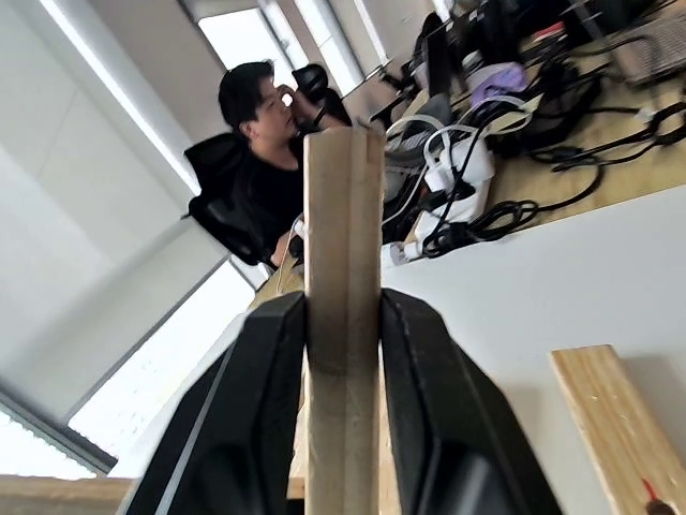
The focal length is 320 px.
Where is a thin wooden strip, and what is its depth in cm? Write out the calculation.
Position in the image: (629, 450)
Endpoints: (586, 446), (653, 418)
Apparent size = √((653 - 586)² + (446 - 418)²) = 73 px
Actual size ≈ 3.5 cm
Depth = focal length · actual size / apparent size = 320 · 3.5 / 73 = 15.3 cm
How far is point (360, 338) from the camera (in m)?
0.095
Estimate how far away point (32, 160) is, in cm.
131.2
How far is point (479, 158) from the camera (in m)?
0.474
